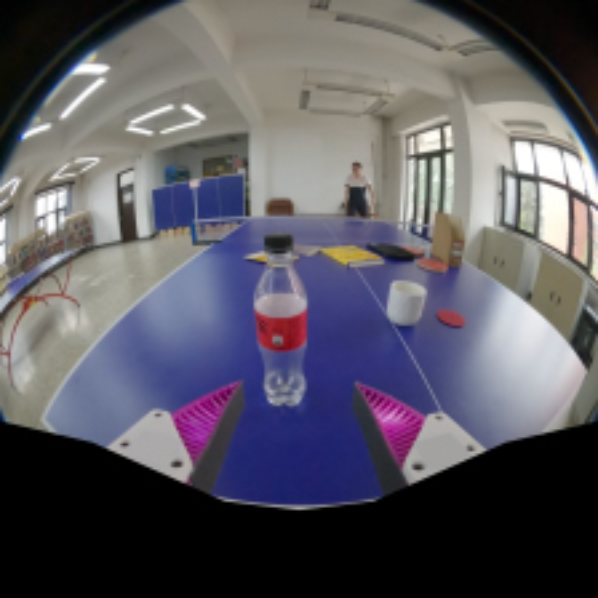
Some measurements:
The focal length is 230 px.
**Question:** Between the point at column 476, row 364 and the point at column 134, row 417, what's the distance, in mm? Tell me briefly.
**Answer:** ~648mm

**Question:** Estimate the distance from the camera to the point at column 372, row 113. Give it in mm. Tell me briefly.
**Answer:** 3829mm or so.

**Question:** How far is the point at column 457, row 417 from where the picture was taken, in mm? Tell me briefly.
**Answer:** That's 265mm.

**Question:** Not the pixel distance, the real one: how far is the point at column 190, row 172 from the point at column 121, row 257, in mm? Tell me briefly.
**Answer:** Roughly 4808mm.

